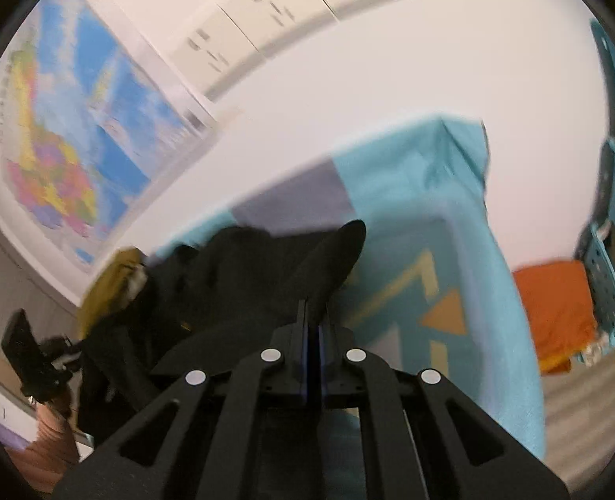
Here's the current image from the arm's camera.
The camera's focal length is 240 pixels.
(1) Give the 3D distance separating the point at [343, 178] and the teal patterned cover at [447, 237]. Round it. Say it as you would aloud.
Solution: Sixteen centimetres
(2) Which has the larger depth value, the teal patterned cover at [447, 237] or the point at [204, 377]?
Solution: The teal patterned cover at [447, 237]
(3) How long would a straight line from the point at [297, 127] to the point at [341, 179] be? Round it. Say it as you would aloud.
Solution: Nine centimetres
